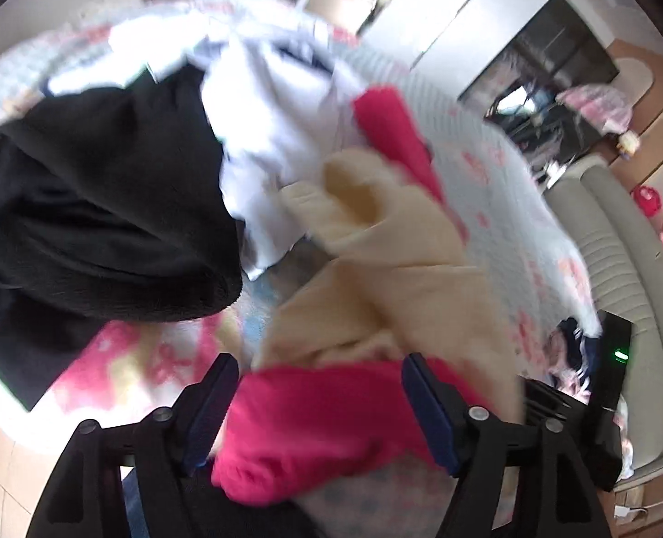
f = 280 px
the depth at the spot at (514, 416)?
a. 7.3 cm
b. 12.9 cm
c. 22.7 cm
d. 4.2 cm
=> b. 12.9 cm
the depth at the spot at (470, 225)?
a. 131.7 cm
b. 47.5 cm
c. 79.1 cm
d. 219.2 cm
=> b. 47.5 cm
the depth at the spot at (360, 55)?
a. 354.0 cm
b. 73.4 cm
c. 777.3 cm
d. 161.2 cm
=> b. 73.4 cm
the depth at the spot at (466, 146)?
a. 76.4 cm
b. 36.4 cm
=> a. 76.4 cm
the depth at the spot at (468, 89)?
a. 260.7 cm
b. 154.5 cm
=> b. 154.5 cm
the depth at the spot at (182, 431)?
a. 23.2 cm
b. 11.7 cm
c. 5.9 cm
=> c. 5.9 cm
